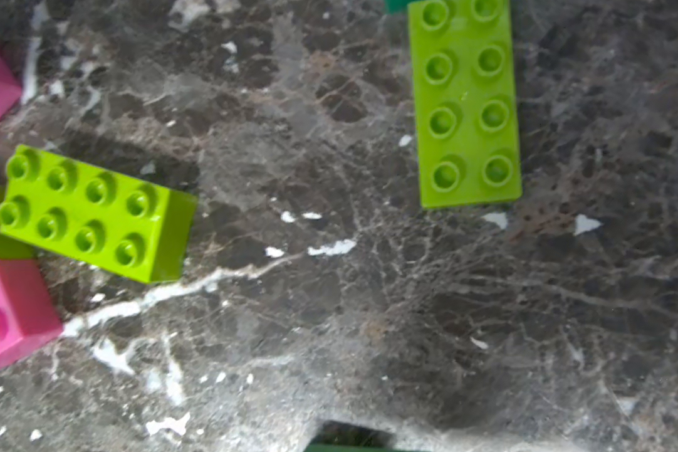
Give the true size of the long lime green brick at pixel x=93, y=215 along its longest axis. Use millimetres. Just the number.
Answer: 67
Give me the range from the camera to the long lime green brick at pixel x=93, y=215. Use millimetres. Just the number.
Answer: 148
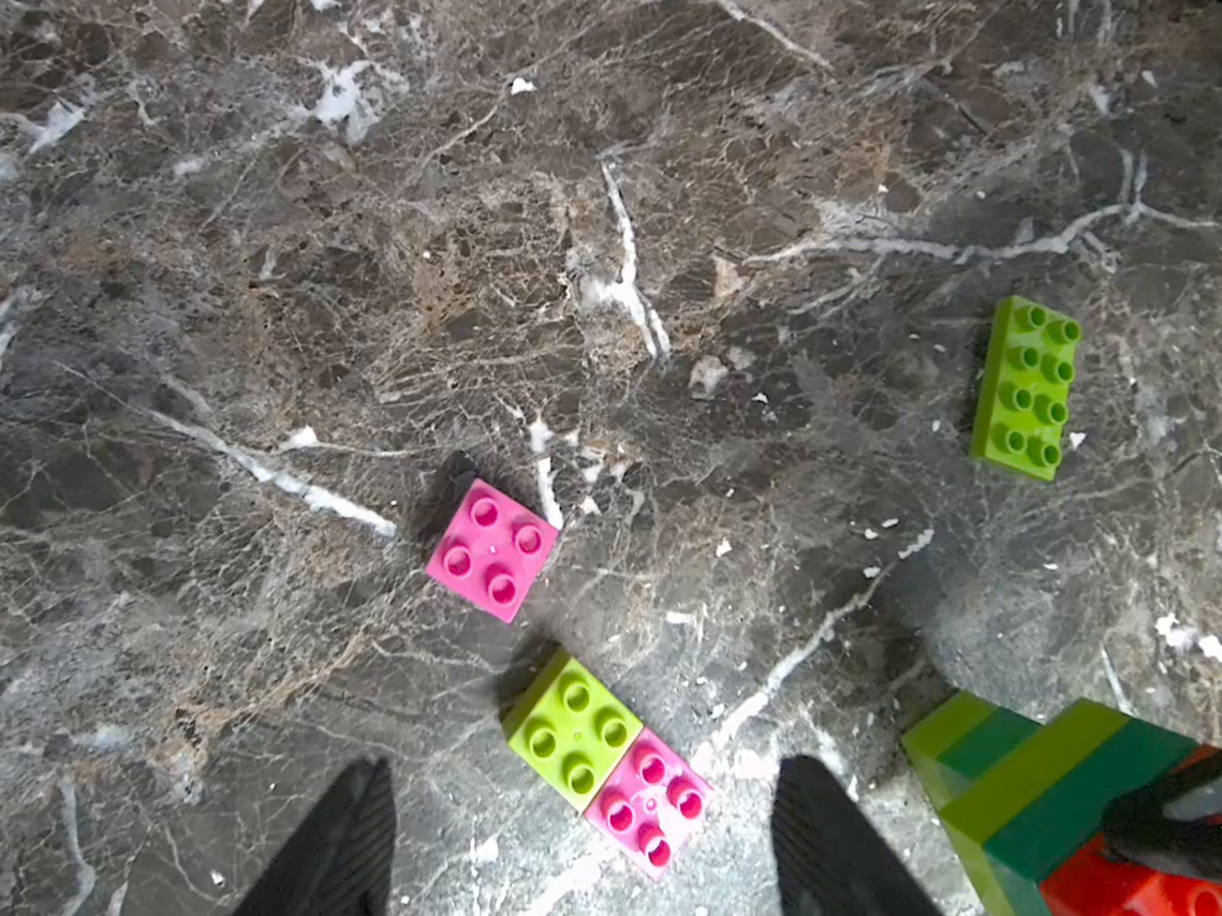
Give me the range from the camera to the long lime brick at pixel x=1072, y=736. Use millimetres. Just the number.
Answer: 225
